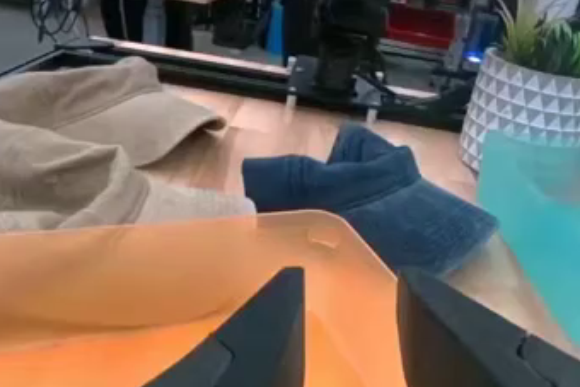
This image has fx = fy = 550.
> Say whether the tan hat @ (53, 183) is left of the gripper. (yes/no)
Yes
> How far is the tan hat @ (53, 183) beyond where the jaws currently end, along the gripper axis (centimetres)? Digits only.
26.2
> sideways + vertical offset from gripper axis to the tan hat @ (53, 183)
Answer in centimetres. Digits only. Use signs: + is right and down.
[-18.3, 6.3]
